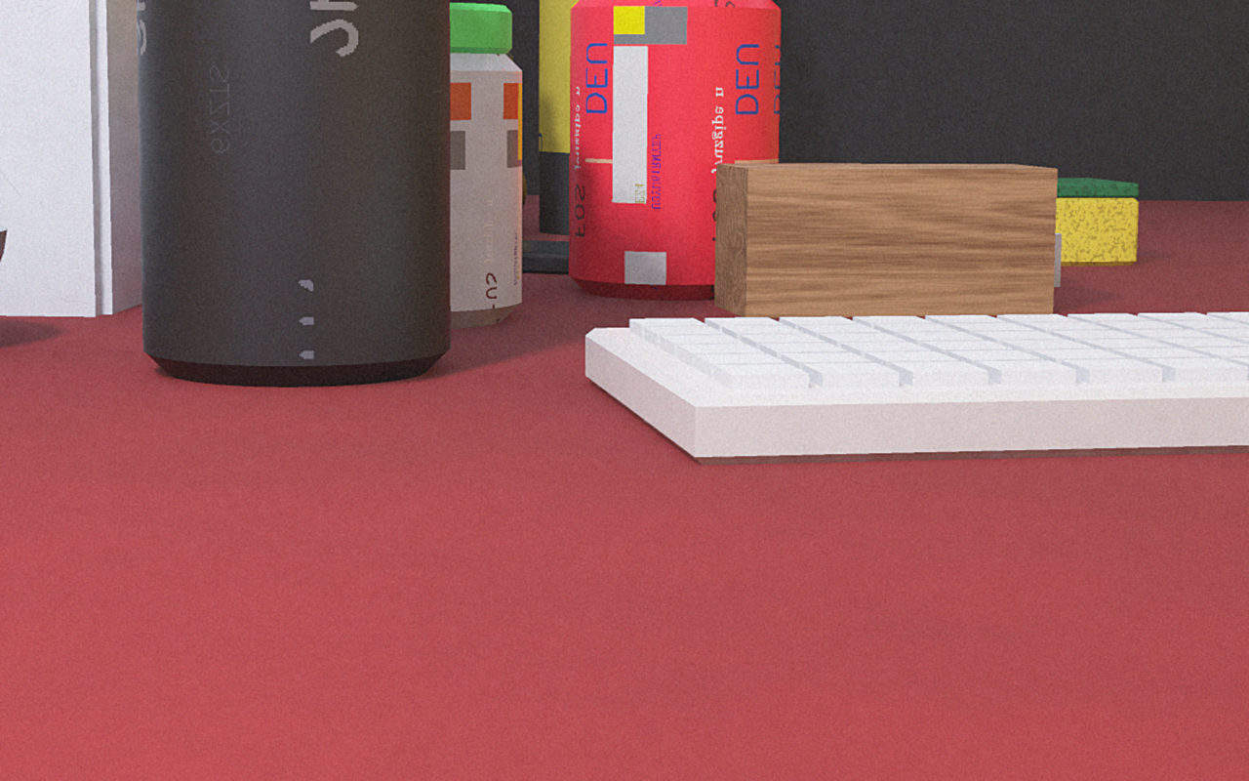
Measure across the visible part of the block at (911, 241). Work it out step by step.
True span ~ 11.1 cm
Edges: (715, 241), (1054, 241)
Span in the image = 1054 - 715 = 339 px
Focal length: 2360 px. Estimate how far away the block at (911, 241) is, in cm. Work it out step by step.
Depth = focal length * true span / span in the image = 2360 * 11.1 / 339 = 77.3 cm
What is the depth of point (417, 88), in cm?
58.2
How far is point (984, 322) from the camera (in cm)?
58.4
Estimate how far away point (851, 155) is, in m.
1.527
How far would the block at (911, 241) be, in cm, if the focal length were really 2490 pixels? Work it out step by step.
Depth = focal length * true span / span in the image = 2490 * 11.1 / 339 = 81.5 cm
